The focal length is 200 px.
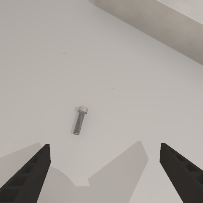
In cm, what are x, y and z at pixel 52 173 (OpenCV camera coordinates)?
(-4.4, 6.3, 17.3)

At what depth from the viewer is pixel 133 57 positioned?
22.9 cm

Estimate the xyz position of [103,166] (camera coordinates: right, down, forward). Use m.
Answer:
(0.002, 0.059, 0.181)

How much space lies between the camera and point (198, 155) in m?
0.195

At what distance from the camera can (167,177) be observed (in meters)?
0.184

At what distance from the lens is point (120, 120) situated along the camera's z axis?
0.199 m

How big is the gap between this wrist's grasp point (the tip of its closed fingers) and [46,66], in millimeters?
112

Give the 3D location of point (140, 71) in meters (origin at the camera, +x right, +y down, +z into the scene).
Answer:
(0.043, -0.033, 0.223)

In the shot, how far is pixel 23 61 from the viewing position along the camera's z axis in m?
0.211

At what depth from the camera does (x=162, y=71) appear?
22.6 centimetres

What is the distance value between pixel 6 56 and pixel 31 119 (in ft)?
0.255

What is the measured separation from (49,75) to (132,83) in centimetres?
8.9

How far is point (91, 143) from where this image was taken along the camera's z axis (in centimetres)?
18.7

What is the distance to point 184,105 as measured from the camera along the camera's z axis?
21.4cm

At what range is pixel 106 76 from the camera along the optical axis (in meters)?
0.215

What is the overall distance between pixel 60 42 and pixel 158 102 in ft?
0.420

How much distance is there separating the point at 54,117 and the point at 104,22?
0.436 ft

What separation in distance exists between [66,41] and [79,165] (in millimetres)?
136
